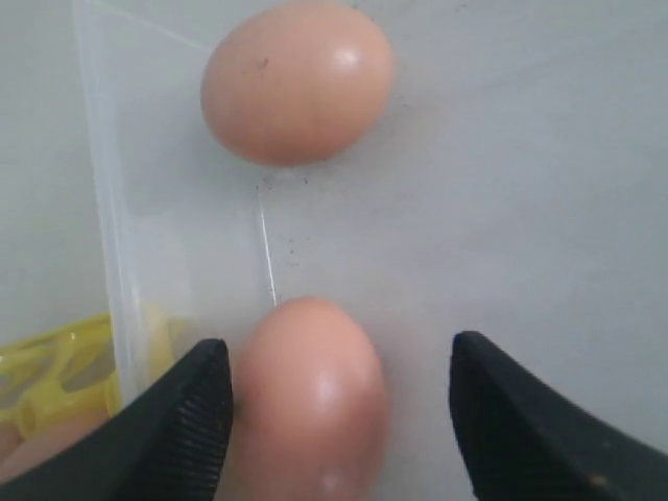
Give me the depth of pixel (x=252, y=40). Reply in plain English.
It's about 13.1 centimetres away.
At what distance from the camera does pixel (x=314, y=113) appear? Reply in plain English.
Somewhere near 12.6 centimetres.
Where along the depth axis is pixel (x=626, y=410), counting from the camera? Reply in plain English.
12.8 centimetres from the camera.
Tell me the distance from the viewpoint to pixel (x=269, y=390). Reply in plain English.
Somewhere near 11.7 centimetres.
